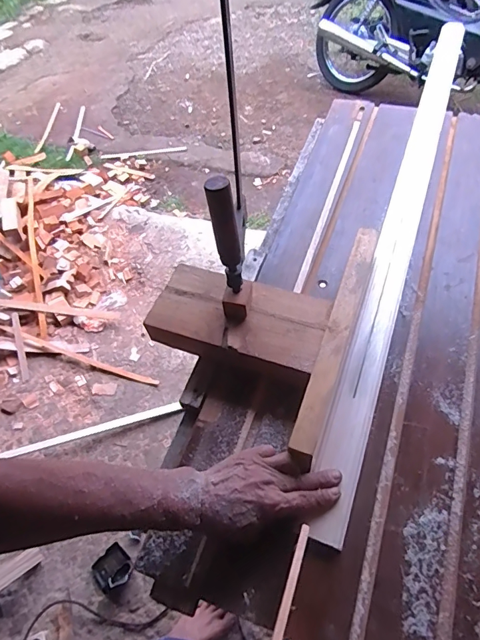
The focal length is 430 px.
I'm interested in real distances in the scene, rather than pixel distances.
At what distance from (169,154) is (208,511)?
2.298 m

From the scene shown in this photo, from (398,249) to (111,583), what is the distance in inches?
43.83

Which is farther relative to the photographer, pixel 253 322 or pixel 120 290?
pixel 120 290

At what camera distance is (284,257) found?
0.734 metres

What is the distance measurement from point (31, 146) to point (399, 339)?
2616 millimetres

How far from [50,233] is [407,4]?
2165 mm

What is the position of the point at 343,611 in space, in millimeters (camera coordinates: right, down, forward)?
(106, 300, 439)

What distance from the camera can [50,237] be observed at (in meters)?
1.870

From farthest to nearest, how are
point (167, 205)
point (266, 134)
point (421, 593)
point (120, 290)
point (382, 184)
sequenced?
point (266, 134)
point (167, 205)
point (120, 290)
point (382, 184)
point (421, 593)

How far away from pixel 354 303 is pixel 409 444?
19.5 cm

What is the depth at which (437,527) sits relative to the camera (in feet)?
1.559

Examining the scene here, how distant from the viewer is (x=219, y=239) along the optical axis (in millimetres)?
516

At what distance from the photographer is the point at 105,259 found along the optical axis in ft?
6.088

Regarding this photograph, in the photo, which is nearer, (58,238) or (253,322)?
(253,322)

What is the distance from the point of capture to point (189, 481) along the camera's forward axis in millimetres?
457

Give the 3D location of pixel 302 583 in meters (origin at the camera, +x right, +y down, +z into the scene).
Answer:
(0.066, 0.280, 0.453)

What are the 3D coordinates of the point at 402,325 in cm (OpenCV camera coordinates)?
(23.9, 0.8, 62.9)

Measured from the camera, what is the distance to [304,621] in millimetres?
434

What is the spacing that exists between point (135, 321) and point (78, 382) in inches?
12.18

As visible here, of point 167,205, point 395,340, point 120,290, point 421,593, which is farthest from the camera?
point 167,205

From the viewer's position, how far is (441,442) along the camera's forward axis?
528mm

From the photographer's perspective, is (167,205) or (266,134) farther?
(266,134)

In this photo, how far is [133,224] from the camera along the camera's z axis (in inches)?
78.20
